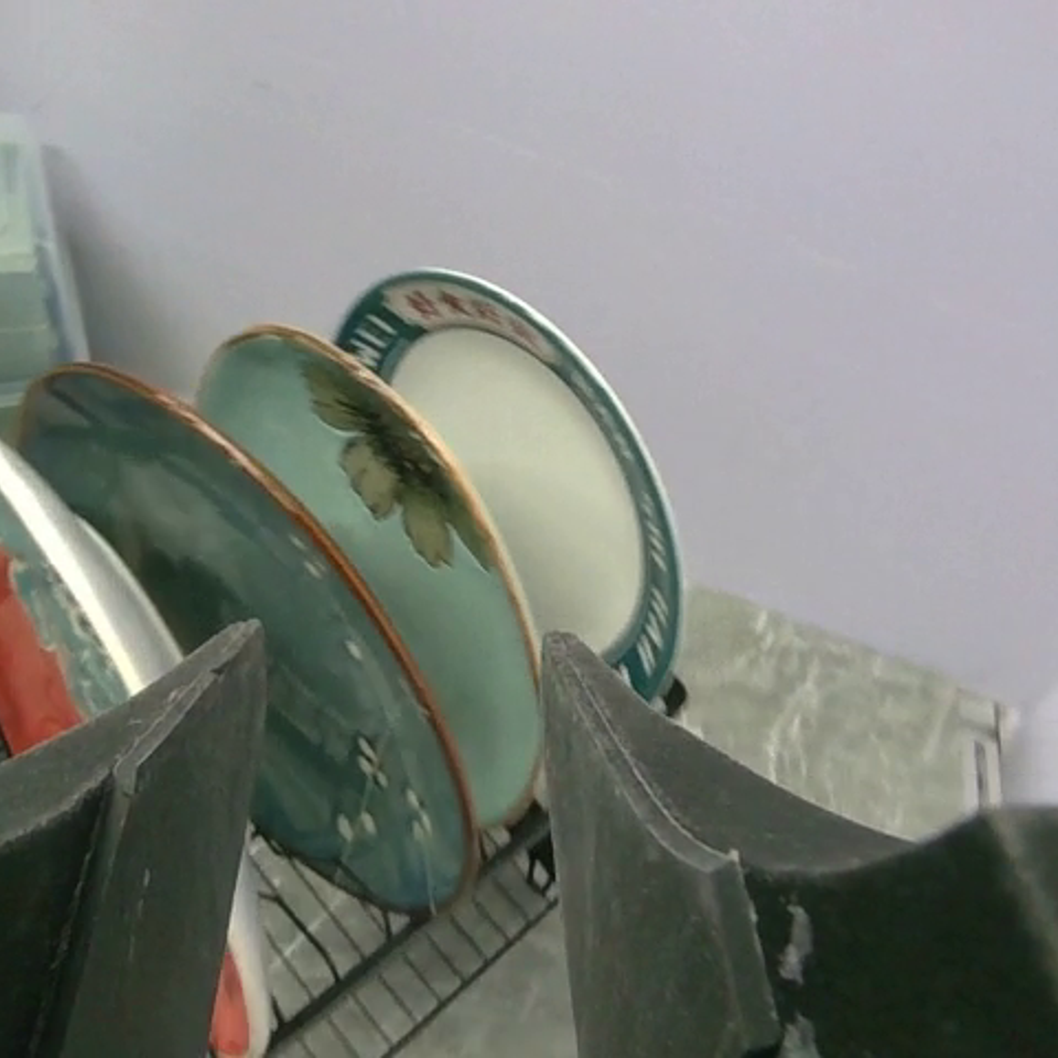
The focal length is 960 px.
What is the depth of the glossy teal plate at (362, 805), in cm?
29.6
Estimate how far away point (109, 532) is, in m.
0.319
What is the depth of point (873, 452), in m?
0.668
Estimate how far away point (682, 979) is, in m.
0.061
